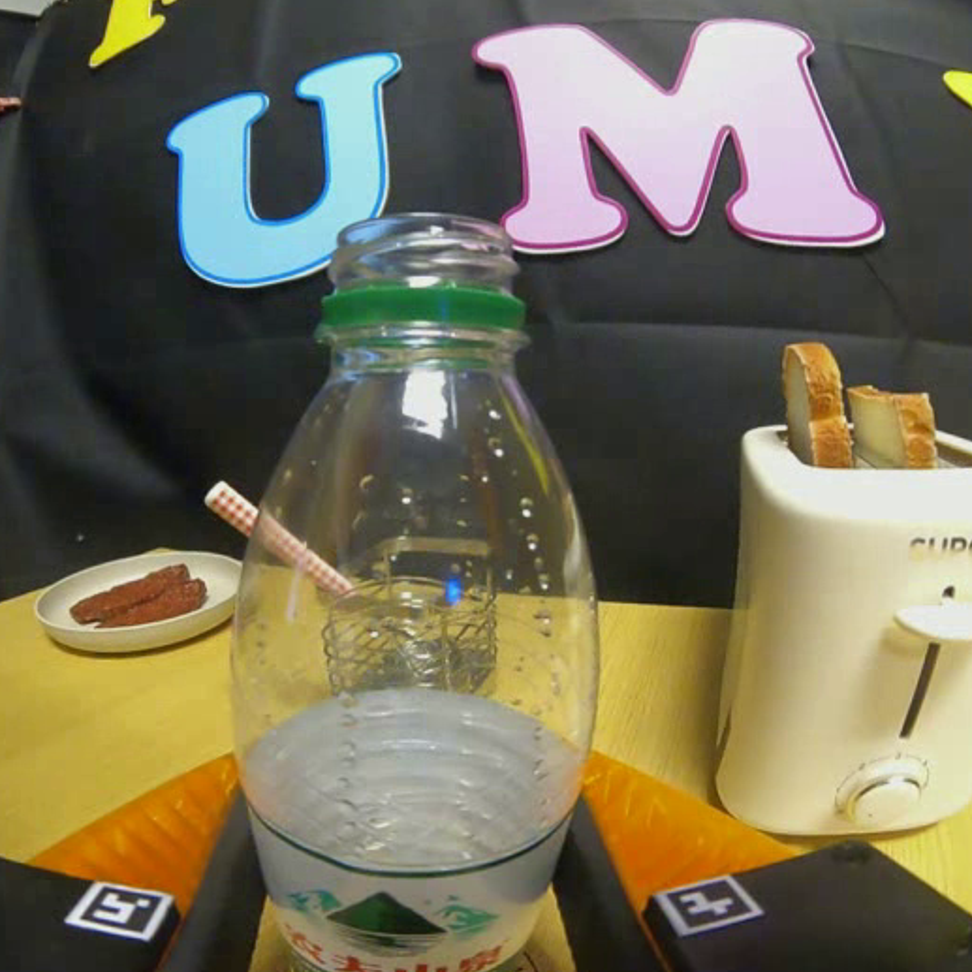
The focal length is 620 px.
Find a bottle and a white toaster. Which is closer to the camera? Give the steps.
Bottle: pixel (408, 649), depth ≈ 8.5 cm
White toaster: pixel (901, 561), depth ≈ 13.1 cm
Compare the depths: 8.5 < 13.1
Answer: bottle
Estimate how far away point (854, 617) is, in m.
0.141
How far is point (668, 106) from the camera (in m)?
0.393
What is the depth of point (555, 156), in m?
0.448
